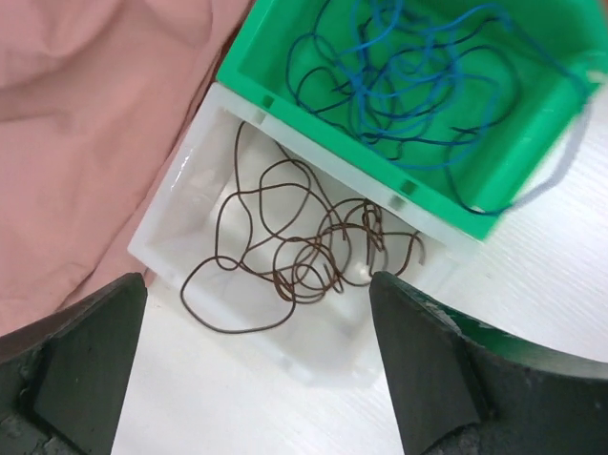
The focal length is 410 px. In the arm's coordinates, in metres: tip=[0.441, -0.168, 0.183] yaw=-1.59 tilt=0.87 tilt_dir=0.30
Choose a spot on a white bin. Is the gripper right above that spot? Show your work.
White bin: at (322, 344)
Going straight down, the gripper lands at: (333, 238)
Gap right in the picture ≈ -0.001 m
Gap up in the picture ≈ -0.066 m
Picture right, in the arm's axes = (cos(yaw), sin(yaw)) = (cos(-1.59), sin(-1.59)) = (-0.019, -1.000)
Picture up, in the arm's axes = (-sin(yaw), cos(yaw)) = (1.000, -0.019)
Move = gap right × picture right + gap up × picture up = -0.001 × (-0.019, -1.000) + (-0.066) × (1.000, -0.019) = (-0.066, 0.002) m
New position = tip + move = (0.441, -0.168) + (-0.066, 0.002) = (0.375, -0.166) m
Distance to move = √((-0.066)² + 0.002²) = 0.066 m
Lined up (within 0.02 m)? 0.066 ≥ 0.02, so no
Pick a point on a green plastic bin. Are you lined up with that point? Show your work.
Green plastic bin: at (566, 21)
Going straight down, the gripper lands at: (333, 238)
Gap right in the picture ≈ 0.121 m
Gap up in the picture ≈ 0.114 m
Picture right, in the arm's axes = (cos(yaw), sin(yaw)) = (cos(-1.59), sin(-1.59)) = (-0.019, -1.000)
Picture up, in the arm's axes = (-sin(yaw), cos(yaw)) = (1.000, -0.019)
Move = gap right × picture right + gap up × picture up = 0.121 × (-0.019, -1.000) + 0.114 × (1.000, -0.019) = (0.112, -0.123) m
New position = tip + move = (0.441, -0.168) + (0.112, -0.123) = (0.553, -0.291) m
Distance to move = √(0.112² + (-0.123)²) = 0.166 m
Lined up (within 0.02 m)? 0.166 ≥ 0.02, so no
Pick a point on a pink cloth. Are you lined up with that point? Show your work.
Pink cloth: at (74, 75)
Going straight down, the gripper lands at: (333, 238)
Gap right in the picture ≈ -0.206 m
Gap up in the picture ≈ 0.129 m
Picture right, in the arm's axes = (cos(yaw), sin(yaw)) = (cos(-1.59), sin(-1.59)) = (-0.019, -1.000)
Picture up, in the arm's axes = (-sin(yaw), cos(yaw)) = (1.000, -0.019)
Move = gap right × picture right + gap up × picture up = -0.206 × (-0.019, -1.000) + 0.129 × (1.000, -0.019) = (0.133, 0.204) m
New position = tip + move = (0.441, -0.168) + (0.133, 0.204) = (0.574, 0.036) m
Distance to move = √(0.133² + 0.204²) = 0.244 m
Lined up (within 0.02 m)? 0.244 ≥ 0.02, so no
